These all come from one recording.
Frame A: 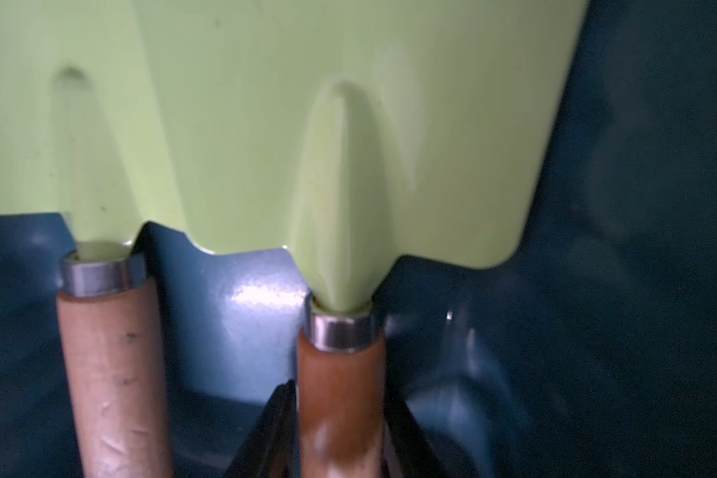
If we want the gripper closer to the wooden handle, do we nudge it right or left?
left
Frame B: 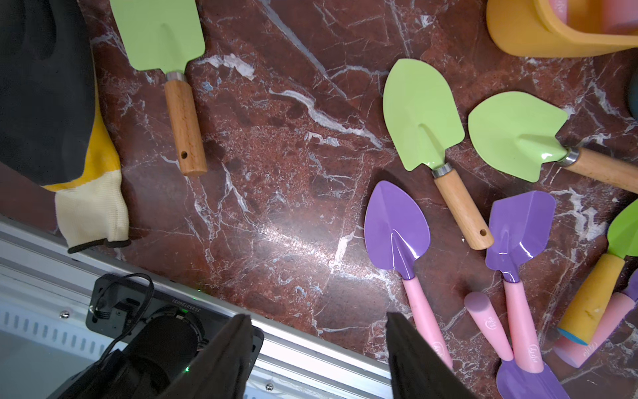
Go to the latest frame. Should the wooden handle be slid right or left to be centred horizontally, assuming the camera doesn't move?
left
